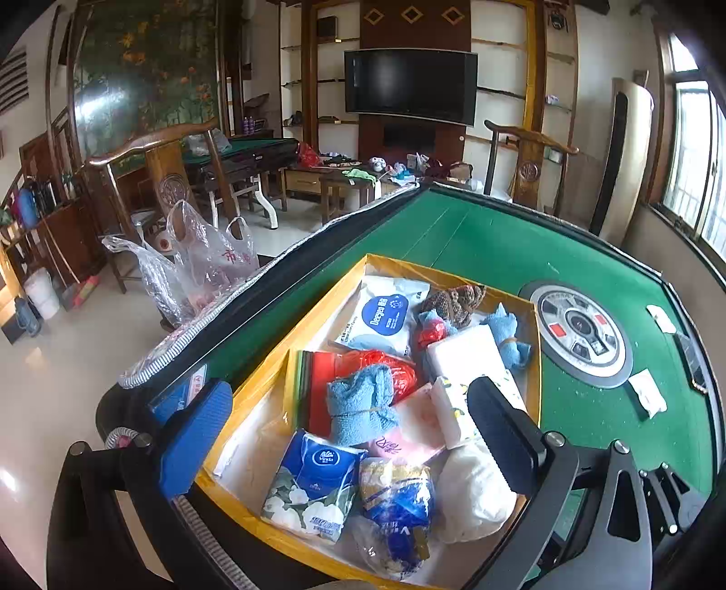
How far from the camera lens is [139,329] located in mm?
1220

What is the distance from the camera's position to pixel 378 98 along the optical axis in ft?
6.83

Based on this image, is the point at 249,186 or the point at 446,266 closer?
the point at 446,266

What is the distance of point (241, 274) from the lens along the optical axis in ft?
2.15

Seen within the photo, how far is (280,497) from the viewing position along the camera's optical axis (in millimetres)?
141

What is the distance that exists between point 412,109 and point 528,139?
1.50 meters

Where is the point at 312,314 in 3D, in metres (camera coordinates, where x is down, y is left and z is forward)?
(0.015, 0.036, 0.266)

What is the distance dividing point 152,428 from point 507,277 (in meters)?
0.50

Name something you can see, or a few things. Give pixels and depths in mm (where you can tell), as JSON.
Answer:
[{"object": "white wipes pouch", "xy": [386, 313], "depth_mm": 291}, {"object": "yellow-rimmed shallow box", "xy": [331, 299], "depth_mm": 290}, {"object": "red bag", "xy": [395, 368]}, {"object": "round central console", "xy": [581, 331], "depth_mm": 296}, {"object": "leopard-print cloth", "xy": [454, 300], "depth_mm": 273}]

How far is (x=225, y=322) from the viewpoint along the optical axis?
0.998ft

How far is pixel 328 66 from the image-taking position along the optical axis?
84.13 inches

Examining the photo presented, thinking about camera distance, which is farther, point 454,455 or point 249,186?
point 249,186

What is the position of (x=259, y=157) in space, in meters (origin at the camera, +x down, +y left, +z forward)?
(-0.931, 0.591, 1.610)

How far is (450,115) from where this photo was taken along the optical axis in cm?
187.5

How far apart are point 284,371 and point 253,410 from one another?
45 mm

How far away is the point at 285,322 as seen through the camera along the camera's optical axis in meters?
0.31

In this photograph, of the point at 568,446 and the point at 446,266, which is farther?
the point at 446,266

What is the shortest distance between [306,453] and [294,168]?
9.347ft
